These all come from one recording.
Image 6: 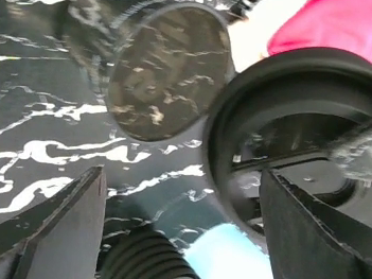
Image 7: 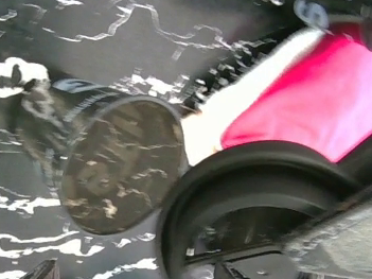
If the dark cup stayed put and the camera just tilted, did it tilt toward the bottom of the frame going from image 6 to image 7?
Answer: No.
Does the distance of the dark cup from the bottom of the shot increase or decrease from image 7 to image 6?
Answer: Increase.
